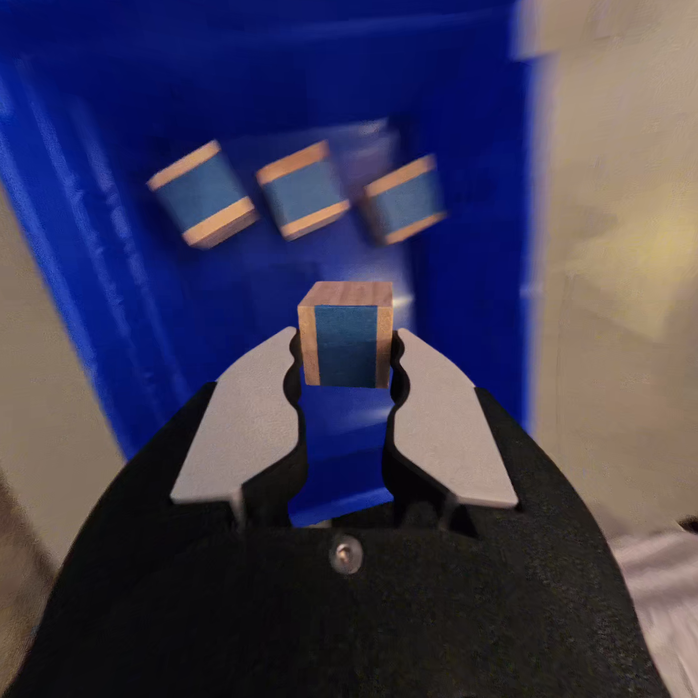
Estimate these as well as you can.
Relative to the camera, the point at (x=408, y=553) sits at a depth of 50 mm.
The scene depth at the point at (x=32, y=448) is 226 mm.
Seen from the camera, the point at (x=539, y=331) lies at a depth of 277 mm.
The blue bin at pixel (x=94, y=287) lies at roughly 132 mm from the camera.
The point at (x=319, y=638) has a depth from the camera of 41 mm.
